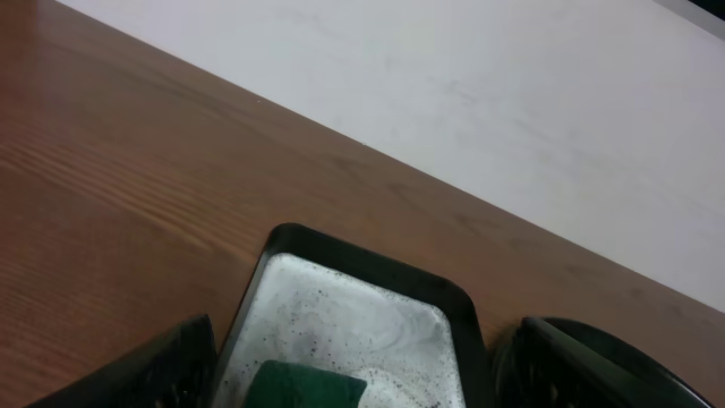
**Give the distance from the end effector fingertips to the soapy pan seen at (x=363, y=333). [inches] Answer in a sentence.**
Measured from the fingertips, the soapy pan seen at (x=363, y=333) is 8.0 inches away.

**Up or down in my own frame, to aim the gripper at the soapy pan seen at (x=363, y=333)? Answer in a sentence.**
In gripper coordinates, the vertical direction toward the soapy pan seen at (x=363, y=333) is down.

